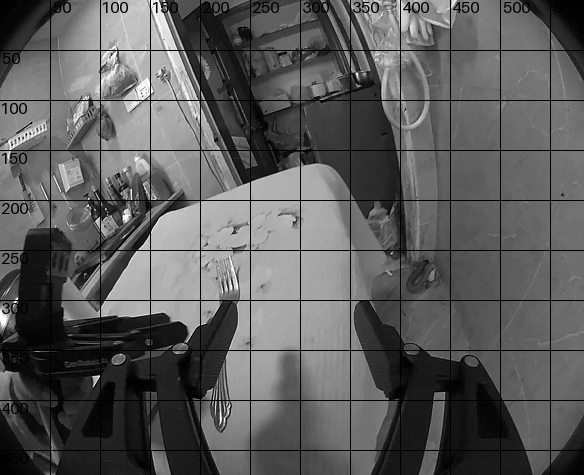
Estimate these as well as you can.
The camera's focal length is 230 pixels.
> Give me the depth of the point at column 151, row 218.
Around 0.705 m
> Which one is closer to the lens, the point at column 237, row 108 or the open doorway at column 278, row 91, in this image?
The point at column 237, row 108
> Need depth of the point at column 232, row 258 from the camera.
Around 0.297 m
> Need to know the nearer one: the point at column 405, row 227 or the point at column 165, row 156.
The point at column 165, row 156
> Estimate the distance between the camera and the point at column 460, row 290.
Around 0.714 m
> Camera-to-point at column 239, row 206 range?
Around 0.439 m
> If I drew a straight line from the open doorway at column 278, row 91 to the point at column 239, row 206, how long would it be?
Around 1.853 m
